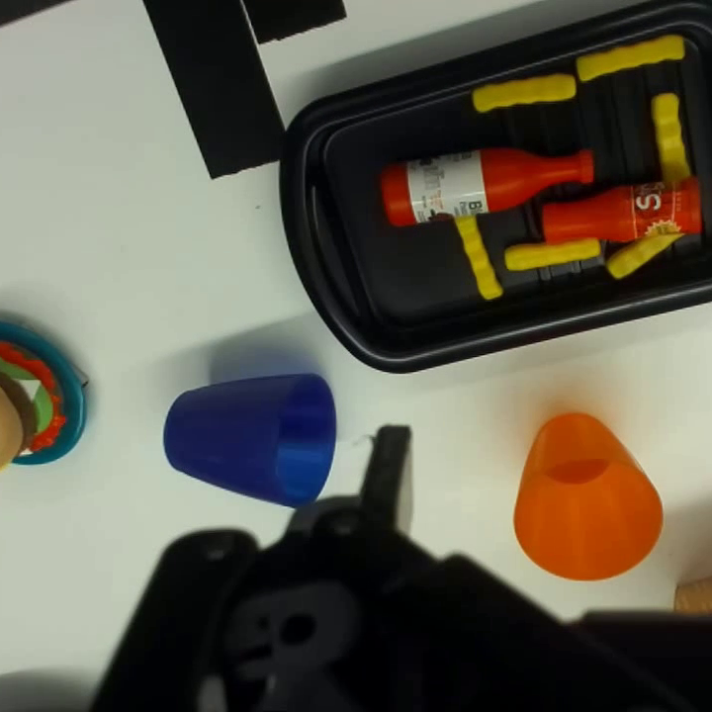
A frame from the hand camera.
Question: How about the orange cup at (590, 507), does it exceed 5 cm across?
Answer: Yes.

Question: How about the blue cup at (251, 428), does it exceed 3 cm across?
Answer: Yes.

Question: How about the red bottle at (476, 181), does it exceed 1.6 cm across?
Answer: Yes.

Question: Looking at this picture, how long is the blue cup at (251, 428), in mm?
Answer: 98 mm.

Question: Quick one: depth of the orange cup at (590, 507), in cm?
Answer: 40.4 cm.

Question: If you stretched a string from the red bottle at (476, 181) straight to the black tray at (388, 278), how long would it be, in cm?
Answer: 8.0 cm.

